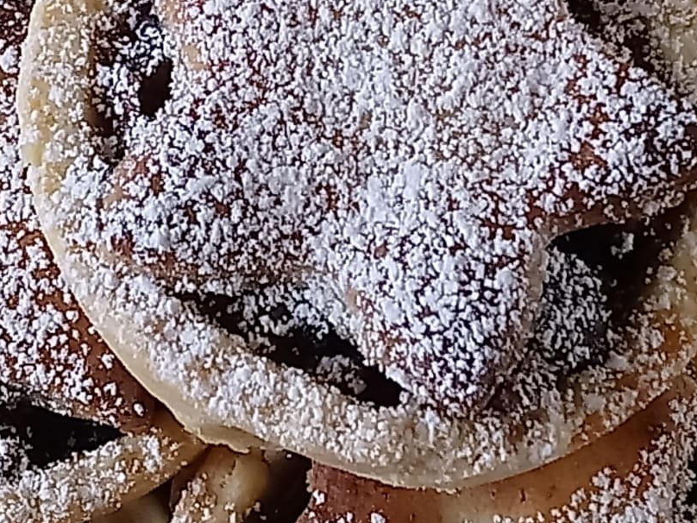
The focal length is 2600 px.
what's the real distance the star-shaped pastry cutout seen at column 388, row 116 to the mince pie seen at column 373, row 156
Tell me briefly.
Answer:
Roughly 0.004 m.
